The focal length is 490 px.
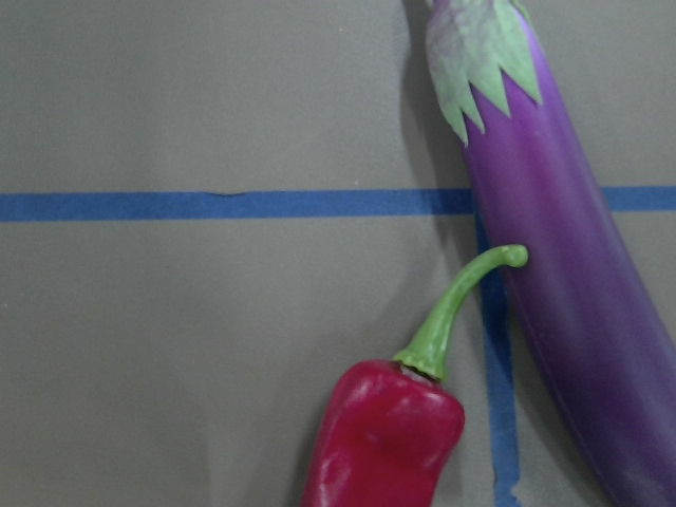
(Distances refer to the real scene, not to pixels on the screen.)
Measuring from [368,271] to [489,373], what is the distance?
0.182 ft

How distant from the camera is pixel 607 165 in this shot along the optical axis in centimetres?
18.7

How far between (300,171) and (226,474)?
106 millimetres

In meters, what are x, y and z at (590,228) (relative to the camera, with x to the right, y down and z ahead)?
(0.076, -0.008, 0.147)

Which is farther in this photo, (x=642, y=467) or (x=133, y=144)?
(x=133, y=144)

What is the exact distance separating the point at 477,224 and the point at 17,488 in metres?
0.178

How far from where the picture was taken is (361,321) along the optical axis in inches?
6.77

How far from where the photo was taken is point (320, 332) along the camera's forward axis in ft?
0.559

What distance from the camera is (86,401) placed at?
0.161m

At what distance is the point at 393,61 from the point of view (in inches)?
7.22

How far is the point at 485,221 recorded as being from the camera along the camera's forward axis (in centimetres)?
16.5

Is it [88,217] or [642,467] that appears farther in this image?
[88,217]

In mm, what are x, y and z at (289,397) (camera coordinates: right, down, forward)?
(-16, 48, 167)

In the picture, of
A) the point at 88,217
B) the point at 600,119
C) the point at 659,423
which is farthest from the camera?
the point at 600,119

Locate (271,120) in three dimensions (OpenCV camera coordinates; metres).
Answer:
(-0.024, -0.049, 0.177)

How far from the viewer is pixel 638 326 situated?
0.475 feet

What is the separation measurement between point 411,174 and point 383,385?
7.7 centimetres

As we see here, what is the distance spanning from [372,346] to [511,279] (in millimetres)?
52

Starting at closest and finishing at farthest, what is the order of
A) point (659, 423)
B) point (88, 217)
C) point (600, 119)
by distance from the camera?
point (659, 423) < point (88, 217) < point (600, 119)

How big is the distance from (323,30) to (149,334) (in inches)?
4.97

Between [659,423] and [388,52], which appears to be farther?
[388,52]

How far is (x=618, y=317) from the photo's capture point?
145mm

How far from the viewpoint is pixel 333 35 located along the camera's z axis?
0.600ft
